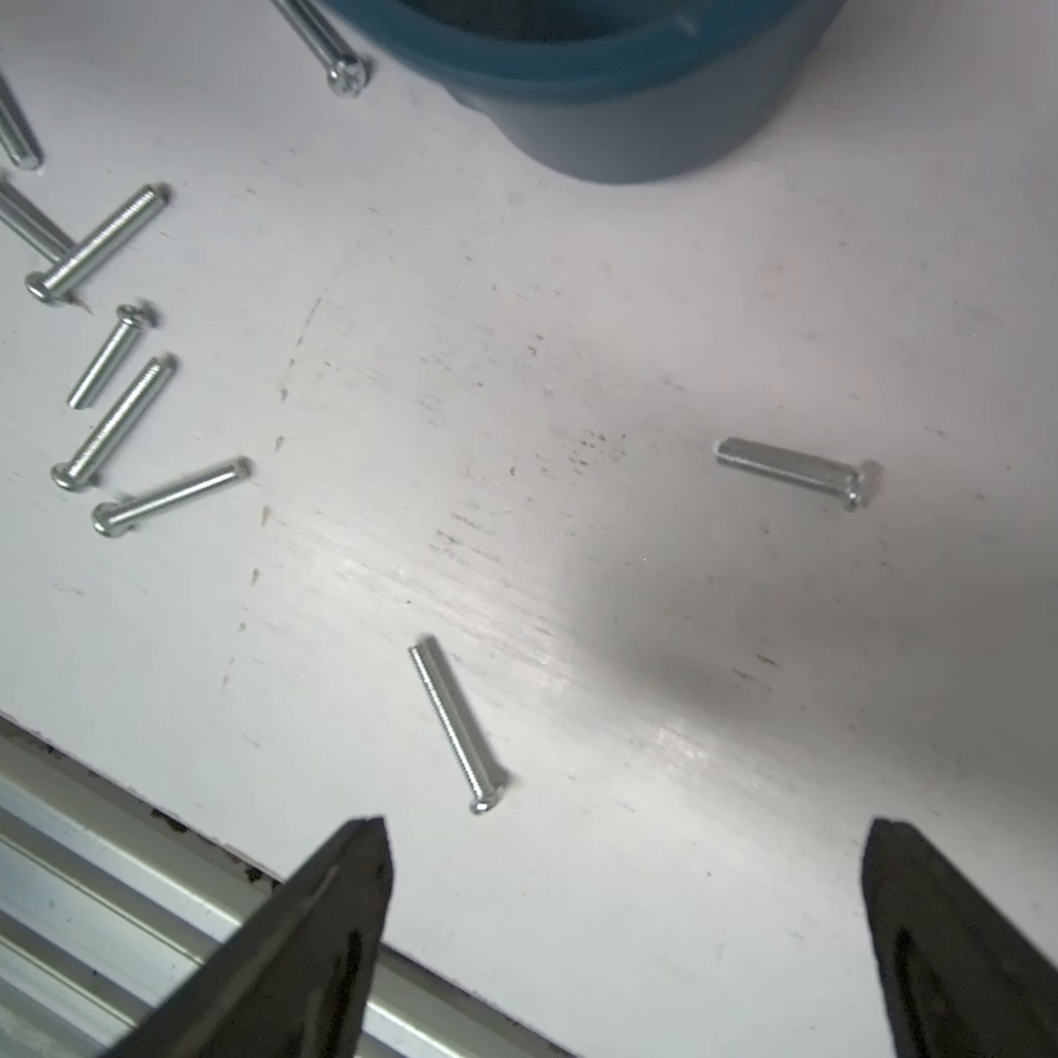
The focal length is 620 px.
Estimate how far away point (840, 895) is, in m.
0.15
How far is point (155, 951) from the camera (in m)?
0.18
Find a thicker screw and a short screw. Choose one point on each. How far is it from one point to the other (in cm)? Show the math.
Thicker screw: at (483, 772), depth ≈ 16.1 cm
Short screw: at (122, 225), depth ≈ 16.4 cm
Difference in the image plane ≈ 16.6 cm
Depth difference = 16.4 - 16.1 = 0.3 cm
Straight-line distance = √(difference in the image plane² + depth difference²) = √(16.6² + 0.3²) = 16.6 cm
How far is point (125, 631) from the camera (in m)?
0.18
